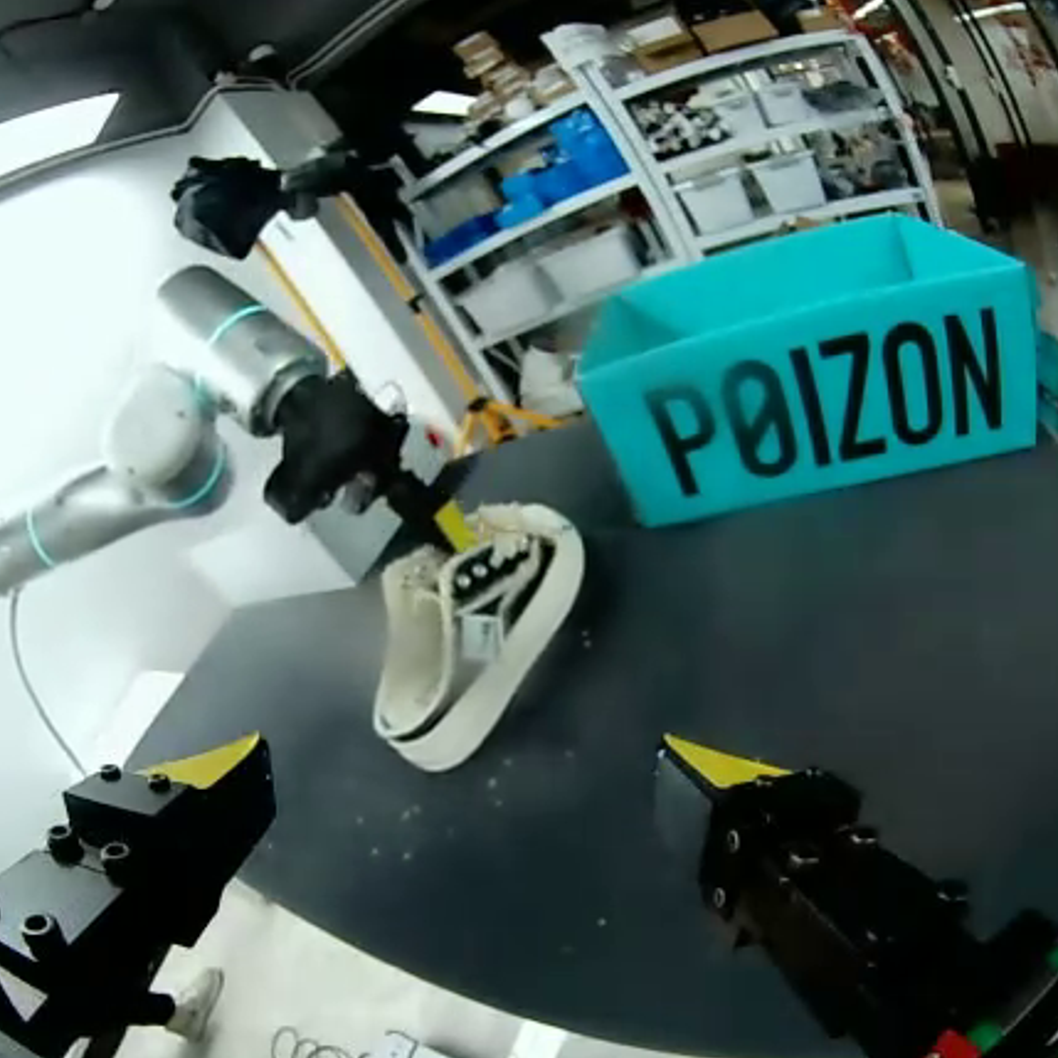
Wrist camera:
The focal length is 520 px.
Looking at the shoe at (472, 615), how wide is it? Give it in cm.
13.6 centimeters
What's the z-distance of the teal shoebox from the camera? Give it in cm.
26.9 centimeters
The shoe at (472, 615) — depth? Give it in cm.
37.1 centimeters
